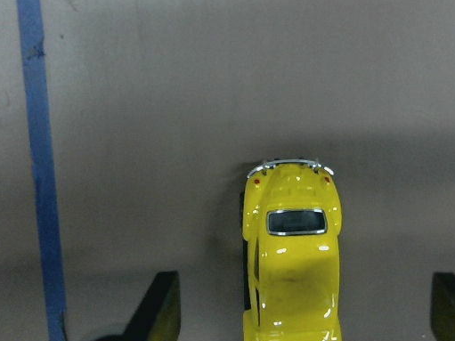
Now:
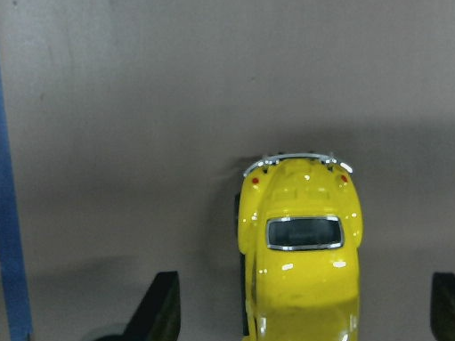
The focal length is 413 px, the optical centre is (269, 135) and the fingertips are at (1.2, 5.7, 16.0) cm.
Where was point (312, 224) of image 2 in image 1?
[302, 215]
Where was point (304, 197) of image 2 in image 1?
[295, 194]
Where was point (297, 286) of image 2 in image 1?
[291, 263]
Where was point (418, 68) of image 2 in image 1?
[385, 91]
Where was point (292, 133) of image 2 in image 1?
[285, 143]
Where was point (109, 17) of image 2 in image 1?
[139, 49]
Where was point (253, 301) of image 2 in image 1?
[255, 277]
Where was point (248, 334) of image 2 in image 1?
[250, 307]
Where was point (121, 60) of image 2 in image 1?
[147, 84]
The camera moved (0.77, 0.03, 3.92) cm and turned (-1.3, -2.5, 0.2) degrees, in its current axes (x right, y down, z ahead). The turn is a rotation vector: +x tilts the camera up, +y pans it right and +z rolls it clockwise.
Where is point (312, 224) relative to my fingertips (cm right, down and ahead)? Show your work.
Same point in image 1: (302, 215)
Lens distortion: small
Without the rotation = (302, 215) rotated by (1.3, 2.5, -0.2) degrees = (320, 206)
Disparity in y = 206 - 224 = -18 px
Pixels from centre = 206 - 135 = 71 px
Depth = (focal length × move down - pixels from centre × move ahead) / disparity = (413 × 0.03 - 71 × 3.92) / (-18) = (12.39 - 278.32) / (-18) = -265.93 / (-18) = 14.8 cm
Right of the camera = (x - centre x) × depth / focal length = (312 - 269) × 14.8 / 413 = 1.5 cm
Down from the camera = (y - centre y) × depth / focal length = (224 - 135) × 14.8 / 413 = 3.2 cm
Offset = (right, down, depth) - fingertips = (1.5, 3.2, 14.8) - (1.2, 5.7, 16.0) = (0.3, -2.5, -1.2) cm
Would closing now pinch that exact spot? no
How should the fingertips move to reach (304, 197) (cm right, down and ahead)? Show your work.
Same point in image 1: (295, 194)
Lens distortion: small
Without the rotation = (295, 194) rotated by (1.3, 2.5, -0.2) degrees = (313, 185)
Disparity in y = 185 - 197 = -12 px
Pixels from centre = 185 - 135 = 50 px
Depth = (focal length × move down - pixels from centre × move ahead) / disparity = (413 × 0.03 - 50 × 3.92) / (-12) = (12.39 - 196) / (-12) = -183.61 / (-12) = 15.3 cm
Right of the camera = (x - centre x) × depth / focal length = (304 - 269) × 15.3 / 413 = 1.3 cm
Down from the camera = (y - centre y) × depth / focal length = (197 - 135) × 15.3 / 413 = 2.3 cm
Offset = (right, down, depth) - fingertips = (1.3, 2.3, 15.3) - (1.2, 5.7, 16.0) = (0.1, -3.4, -0.7) cm
Would closing now pinch that exact spot? no
